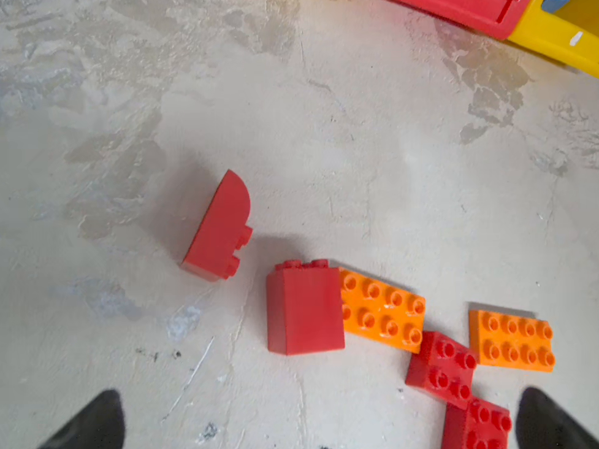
From this camera angle, which side of the studded orange brick at pixel [381, 310] should you search to find the red block at pixel [225, 233]: left or right?
Answer: left
If a box is put right beside the studded orange brick at pixel [381, 310] on its right-hand side in the picture, is it horizontally closer to the red block at pixel [225, 233] than the studded orange brick at pixel [381, 310] is?
Answer: no
